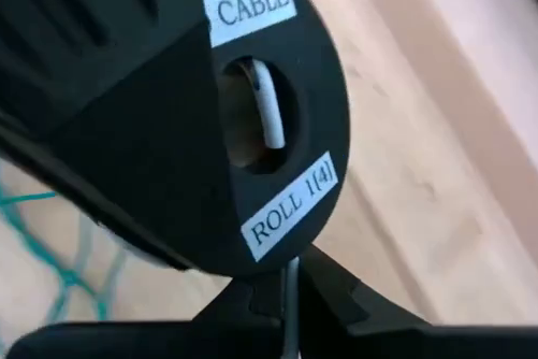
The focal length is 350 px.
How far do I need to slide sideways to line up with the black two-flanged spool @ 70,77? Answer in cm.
left by 2.9
